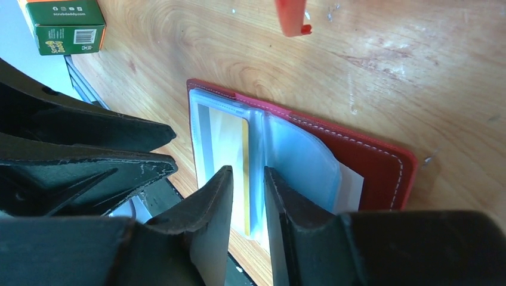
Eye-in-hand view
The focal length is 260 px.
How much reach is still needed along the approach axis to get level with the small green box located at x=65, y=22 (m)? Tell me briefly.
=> About 0.195 metres.
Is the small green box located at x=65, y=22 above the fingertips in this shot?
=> Yes.
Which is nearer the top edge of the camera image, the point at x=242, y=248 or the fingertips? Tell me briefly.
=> The fingertips are closer to the top edge than the point at x=242, y=248.
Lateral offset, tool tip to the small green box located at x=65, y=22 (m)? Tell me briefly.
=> About 0.197 metres left, I think.
